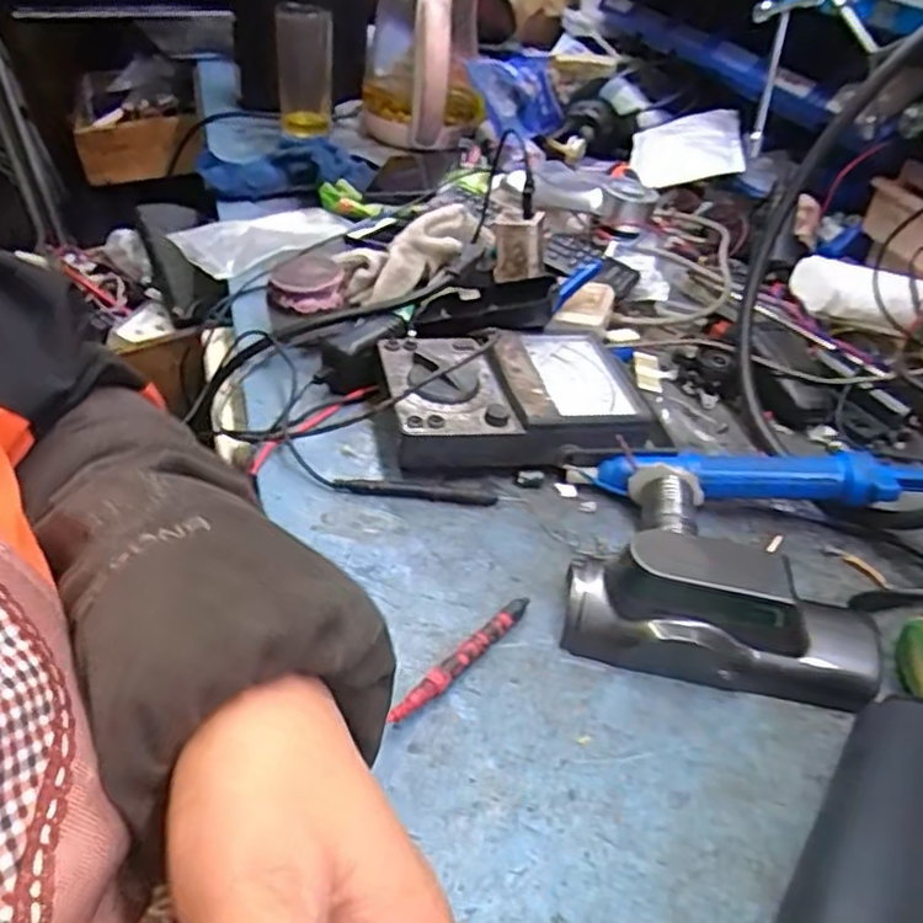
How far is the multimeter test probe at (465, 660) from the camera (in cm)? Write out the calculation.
Opposite edges: (391, 725), (524, 598)
Actual size: about 9.1 cm
Size in the image = sqrt((524 - 391)^2 + (725 - 598)^2) = 184 px
Focal length: about 780 px
Distance from the camera = focal length * actual size / size in the image = 780 * 9.1 / 184 = 38.6 cm
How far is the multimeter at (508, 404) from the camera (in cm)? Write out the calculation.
Opposite edges: (395, 426), (653, 409)
Actual size: about 17.6 cm
Size in the image = sqrt((653 - 395)^2 + (426 - 409)^2) = 259 px
Distance from the camera = focal length * actual size / size in the image = 780 * 17.6 / 259 = 53.0 cm
